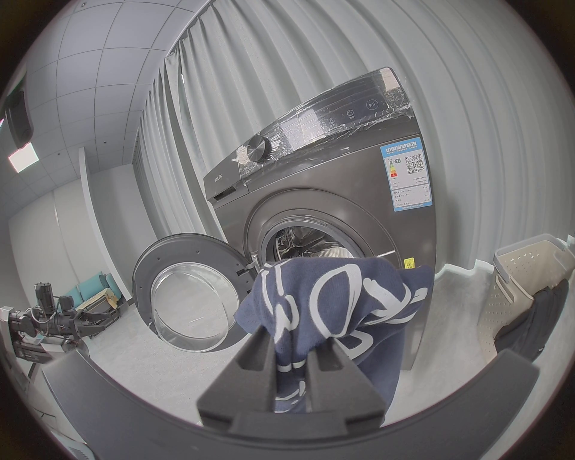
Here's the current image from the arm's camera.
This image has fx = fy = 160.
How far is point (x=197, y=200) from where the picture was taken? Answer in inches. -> 51.3
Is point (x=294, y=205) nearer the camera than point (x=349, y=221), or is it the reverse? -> point (x=349, y=221)
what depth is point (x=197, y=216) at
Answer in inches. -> 52.0
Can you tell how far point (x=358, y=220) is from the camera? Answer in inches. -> 11.1
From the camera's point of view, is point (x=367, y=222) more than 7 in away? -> Yes
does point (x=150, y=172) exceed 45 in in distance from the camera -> Yes
